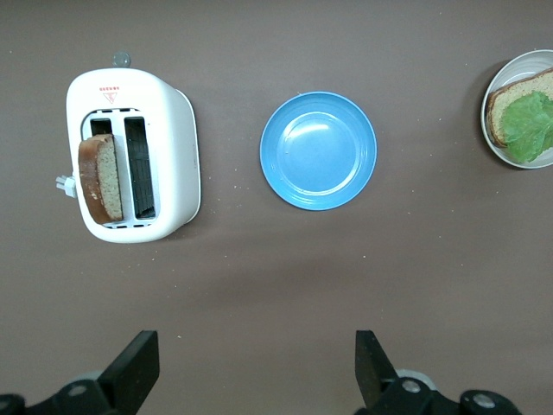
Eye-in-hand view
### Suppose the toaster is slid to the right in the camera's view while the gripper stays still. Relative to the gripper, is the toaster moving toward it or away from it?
toward it

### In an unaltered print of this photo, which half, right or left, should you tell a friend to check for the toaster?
left

